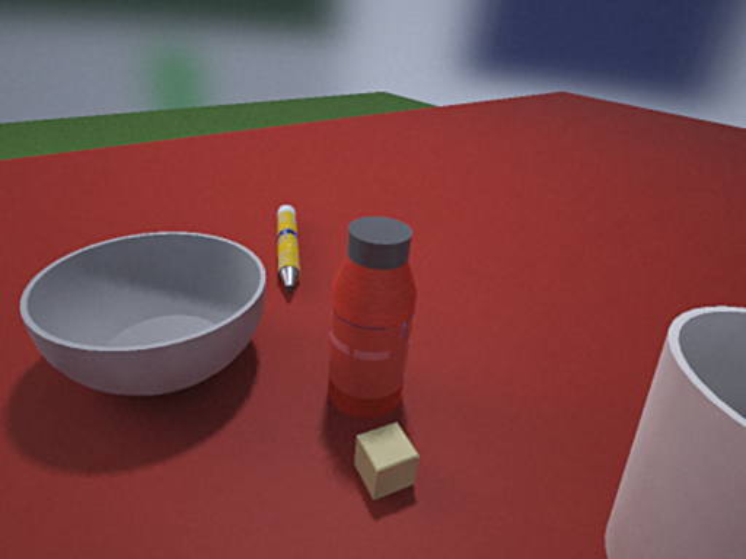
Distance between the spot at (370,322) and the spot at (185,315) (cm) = 15.4
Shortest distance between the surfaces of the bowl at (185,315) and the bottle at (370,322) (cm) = 4.1
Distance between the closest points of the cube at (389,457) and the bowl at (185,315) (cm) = 7.9
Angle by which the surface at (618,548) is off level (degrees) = 83
